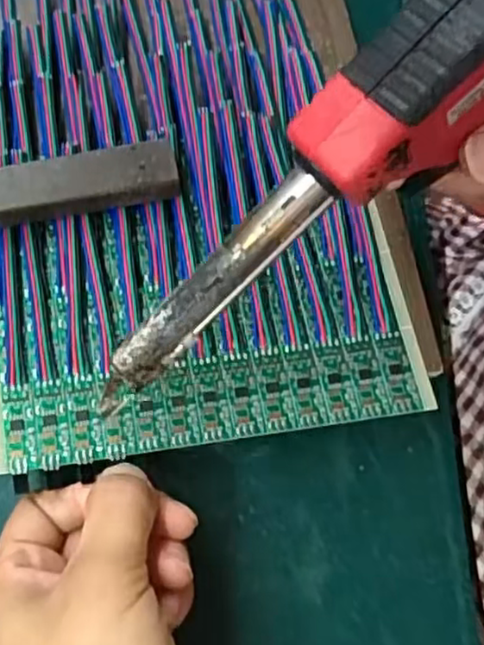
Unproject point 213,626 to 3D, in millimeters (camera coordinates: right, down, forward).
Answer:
(-13, 114, 257)

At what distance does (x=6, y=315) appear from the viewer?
0.815 feet

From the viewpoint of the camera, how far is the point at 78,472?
0.779ft

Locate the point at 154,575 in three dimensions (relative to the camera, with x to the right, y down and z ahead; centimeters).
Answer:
(-3.1, 8.3, 22.1)

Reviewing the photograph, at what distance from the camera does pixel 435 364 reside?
0.904ft

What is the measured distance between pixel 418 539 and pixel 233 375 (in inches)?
3.91

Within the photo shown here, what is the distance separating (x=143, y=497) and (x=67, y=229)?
11.1 cm

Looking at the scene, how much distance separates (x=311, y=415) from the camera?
0.846 feet

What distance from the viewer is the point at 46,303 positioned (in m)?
0.253

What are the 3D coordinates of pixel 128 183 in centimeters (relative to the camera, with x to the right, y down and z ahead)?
(-4.5, -5.4, 25.2)

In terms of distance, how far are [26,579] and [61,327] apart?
91 millimetres

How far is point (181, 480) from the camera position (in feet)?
0.894

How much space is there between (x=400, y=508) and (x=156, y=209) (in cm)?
15.5

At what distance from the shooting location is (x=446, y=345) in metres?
0.391

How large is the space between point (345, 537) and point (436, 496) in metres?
0.042

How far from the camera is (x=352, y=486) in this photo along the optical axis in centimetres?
28.3

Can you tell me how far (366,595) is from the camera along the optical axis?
0.889 ft
